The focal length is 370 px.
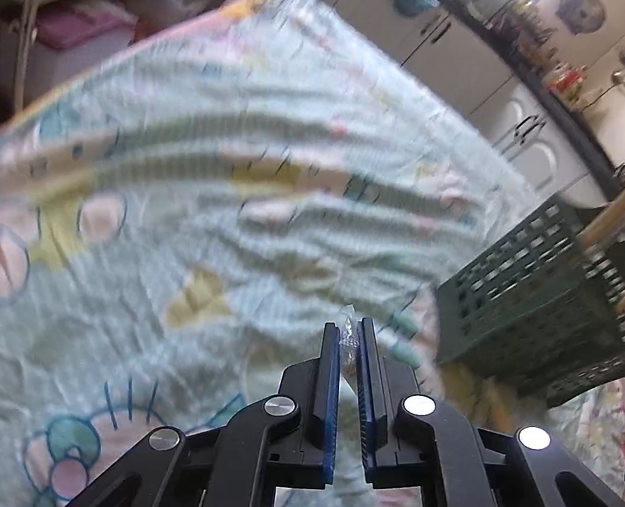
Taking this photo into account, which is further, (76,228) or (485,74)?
(485,74)

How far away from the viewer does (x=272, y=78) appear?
12.25 inches

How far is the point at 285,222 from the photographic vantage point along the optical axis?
22.3cm

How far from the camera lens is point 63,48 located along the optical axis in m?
0.507

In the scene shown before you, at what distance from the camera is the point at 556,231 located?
0.186 metres

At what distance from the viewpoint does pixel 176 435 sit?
68mm

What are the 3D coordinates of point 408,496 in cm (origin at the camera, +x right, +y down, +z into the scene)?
(4.8, 13.0, 16.1)

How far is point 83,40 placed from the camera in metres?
0.556

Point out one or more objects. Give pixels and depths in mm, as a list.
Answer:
- patterned cartoon tablecloth (164, 203): 184 mm
- dark green utensil basket (540, 310): 178 mm

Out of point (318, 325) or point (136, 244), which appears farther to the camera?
point (318, 325)

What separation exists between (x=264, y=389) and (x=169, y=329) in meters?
0.050

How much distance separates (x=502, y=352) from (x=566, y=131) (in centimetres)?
108.4

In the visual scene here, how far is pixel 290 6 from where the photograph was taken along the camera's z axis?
0.447 m

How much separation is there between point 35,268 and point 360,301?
0.588ft

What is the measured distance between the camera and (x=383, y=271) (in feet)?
0.820

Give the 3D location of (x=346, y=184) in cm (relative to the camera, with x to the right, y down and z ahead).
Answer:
(2.6, -5.2, 27.6)

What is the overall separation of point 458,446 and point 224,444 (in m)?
0.046

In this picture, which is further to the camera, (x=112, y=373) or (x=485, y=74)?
(x=485, y=74)
